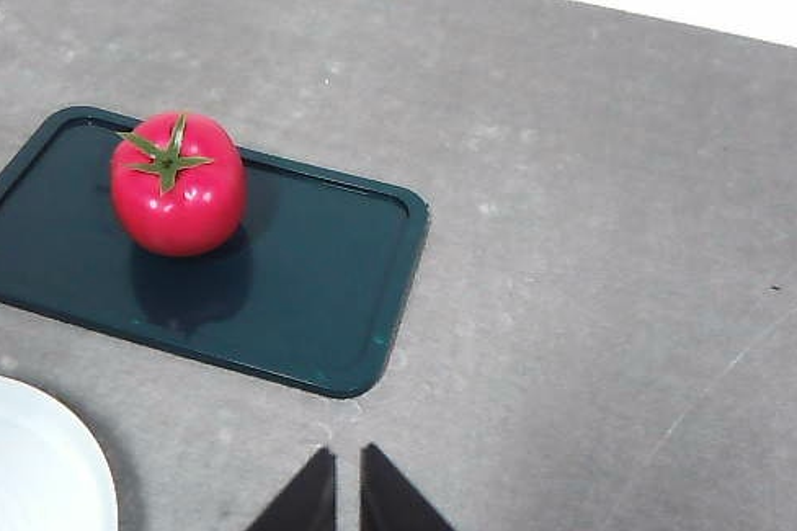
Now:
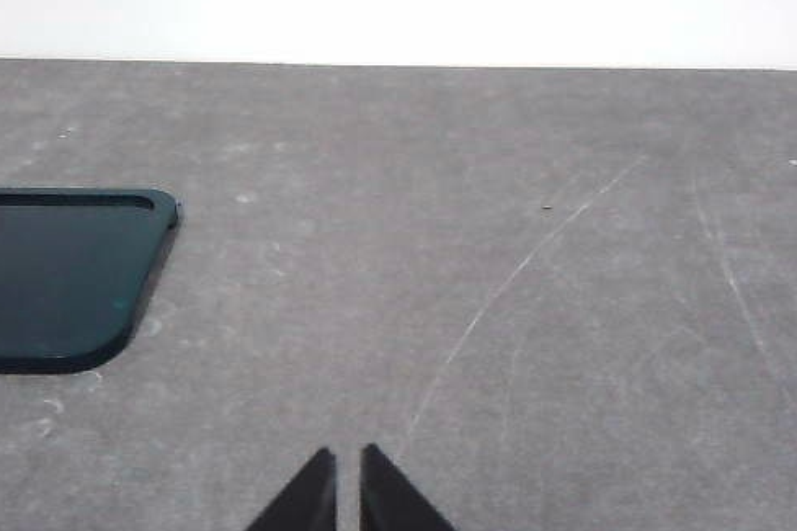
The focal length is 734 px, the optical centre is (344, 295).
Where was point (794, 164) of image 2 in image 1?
out of view
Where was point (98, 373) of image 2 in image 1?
[358, 403]
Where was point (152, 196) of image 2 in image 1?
[407, 200]
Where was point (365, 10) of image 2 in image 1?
out of view
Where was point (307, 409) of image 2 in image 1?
[518, 488]
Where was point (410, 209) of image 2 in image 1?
[641, 260]
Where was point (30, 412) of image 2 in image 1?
[308, 433]
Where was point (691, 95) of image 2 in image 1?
out of view
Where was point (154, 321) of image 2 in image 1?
[401, 353]
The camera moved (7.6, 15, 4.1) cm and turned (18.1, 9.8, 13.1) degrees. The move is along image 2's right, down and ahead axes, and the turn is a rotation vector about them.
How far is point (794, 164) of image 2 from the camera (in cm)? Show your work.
Same point in image 1: out of view, so can't triangulate
Depth ≈ 52.7 cm
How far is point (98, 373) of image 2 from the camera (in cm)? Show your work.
Same point in image 1: (358, 403)
Lens distortion: small
With the camera's turn undone = (358, 403) rotated by (-18.1, -9.8, -13.1) degrees = (282, 669)
Shift in y = 669 − 373 = 296 px
Pixels from centre = 669 − 295 = 374 px
Depth = (focal length × move down − pixels from centre × move ahead) ÷ shift = (734 × 15 − 374 × 4.1) ÷ 296 = (11010 − 1533.4) ÷ 296 = 9476.6 ÷ 296 = 32.0 cm
